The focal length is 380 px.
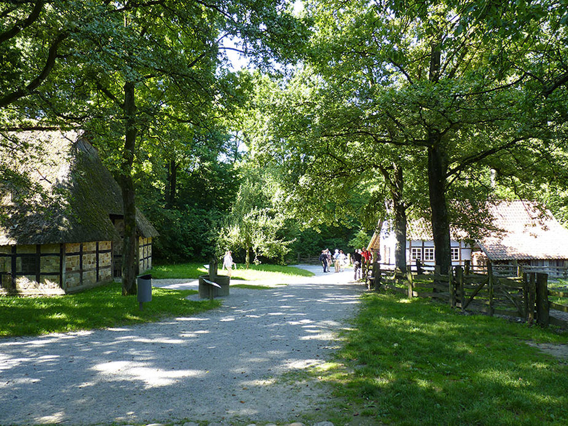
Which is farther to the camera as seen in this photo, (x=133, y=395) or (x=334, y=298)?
(x=334, y=298)

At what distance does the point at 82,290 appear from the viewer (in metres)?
16.3

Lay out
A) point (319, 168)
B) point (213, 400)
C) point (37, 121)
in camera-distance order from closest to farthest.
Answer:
1. point (213, 400)
2. point (37, 121)
3. point (319, 168)

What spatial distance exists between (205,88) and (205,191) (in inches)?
1163

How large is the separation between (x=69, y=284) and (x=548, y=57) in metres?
17.6

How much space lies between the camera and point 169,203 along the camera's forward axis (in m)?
37.5

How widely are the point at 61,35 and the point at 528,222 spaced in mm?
30751

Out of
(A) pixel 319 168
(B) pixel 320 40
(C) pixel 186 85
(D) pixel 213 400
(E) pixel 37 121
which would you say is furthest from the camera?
(A) pixel 319 168

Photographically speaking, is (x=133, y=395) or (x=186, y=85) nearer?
(x=133, y=395)

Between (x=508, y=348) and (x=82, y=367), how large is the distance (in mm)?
7915

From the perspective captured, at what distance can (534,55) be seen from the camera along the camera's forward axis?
11.1 meters

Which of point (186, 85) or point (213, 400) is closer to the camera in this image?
point (213, 400)

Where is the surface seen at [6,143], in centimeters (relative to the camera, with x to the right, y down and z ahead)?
(-927, -232, 1265)

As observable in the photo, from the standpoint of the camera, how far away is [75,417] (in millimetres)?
4703

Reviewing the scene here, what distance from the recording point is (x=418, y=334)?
8469mm

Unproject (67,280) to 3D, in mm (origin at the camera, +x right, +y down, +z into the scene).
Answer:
(-8926, 2785, 15602)

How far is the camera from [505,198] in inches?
880

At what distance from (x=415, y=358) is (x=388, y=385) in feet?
4.96

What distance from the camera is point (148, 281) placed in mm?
11070

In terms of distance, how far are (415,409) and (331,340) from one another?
3.68 meters

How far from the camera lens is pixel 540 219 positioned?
1792cm

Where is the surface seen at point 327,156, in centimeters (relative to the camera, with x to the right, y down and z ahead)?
(200, -261, 1748)

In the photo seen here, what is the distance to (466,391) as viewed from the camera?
517 centimetres
